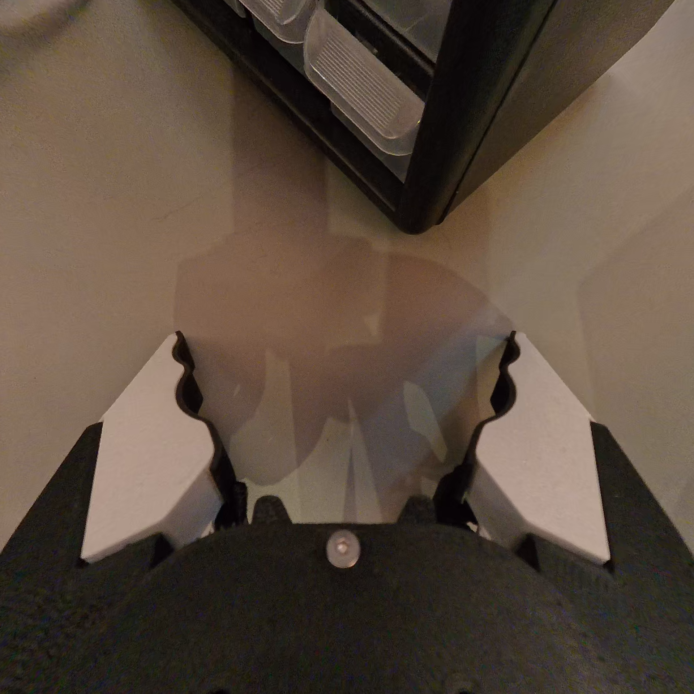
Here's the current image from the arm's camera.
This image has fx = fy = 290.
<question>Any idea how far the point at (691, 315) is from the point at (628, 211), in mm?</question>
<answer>60 mm.</answer>
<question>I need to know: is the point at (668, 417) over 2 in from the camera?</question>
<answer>Yes.</answer>
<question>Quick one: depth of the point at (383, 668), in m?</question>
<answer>0.038 m.</answer>
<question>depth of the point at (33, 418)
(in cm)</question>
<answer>13.6 cm.</answer>
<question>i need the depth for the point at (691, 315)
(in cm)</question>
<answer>14.1 cm.</answer>
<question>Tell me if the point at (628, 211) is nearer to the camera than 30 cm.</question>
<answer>Yes.</answer>
